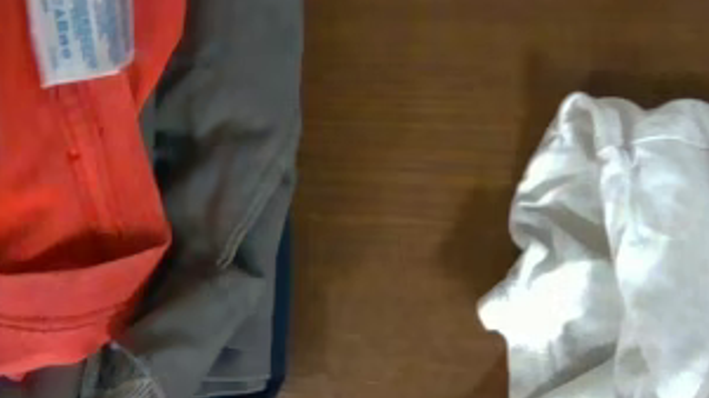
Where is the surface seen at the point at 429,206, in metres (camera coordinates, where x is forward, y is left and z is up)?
(0.324, -0.032, -0.004)

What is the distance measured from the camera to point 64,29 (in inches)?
9.69

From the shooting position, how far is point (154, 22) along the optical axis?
25.4 centimetres

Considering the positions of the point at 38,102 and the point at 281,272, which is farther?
the point at 281,272

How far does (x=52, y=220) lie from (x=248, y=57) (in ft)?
0.285

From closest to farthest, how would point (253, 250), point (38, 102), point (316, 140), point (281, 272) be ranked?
point (38, 102)
point (253, 250)
point (281, 272)
point (316, 140)

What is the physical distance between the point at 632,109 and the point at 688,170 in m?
0.031

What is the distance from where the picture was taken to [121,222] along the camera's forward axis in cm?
26.4

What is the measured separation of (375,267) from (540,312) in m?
0.074

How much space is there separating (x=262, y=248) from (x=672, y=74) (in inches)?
6.96

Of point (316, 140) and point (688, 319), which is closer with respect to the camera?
point (688, 319)

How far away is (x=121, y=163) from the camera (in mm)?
261

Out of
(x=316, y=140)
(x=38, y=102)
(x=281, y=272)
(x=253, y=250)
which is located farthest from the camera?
(x=316, y=140)

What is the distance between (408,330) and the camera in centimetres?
32.5

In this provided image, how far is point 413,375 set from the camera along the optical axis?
1.066 ft

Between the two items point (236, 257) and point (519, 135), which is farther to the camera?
point (519, 135)

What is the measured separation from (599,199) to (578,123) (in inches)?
1.16

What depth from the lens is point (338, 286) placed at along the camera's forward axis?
0.331 m

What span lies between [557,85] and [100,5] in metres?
0.175

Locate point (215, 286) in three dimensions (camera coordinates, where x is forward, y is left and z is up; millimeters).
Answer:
(259, 46, -30)

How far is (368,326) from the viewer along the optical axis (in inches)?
12.94

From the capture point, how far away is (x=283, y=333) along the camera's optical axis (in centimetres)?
31.4

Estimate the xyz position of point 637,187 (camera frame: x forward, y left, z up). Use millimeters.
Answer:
(273, -103, 4)
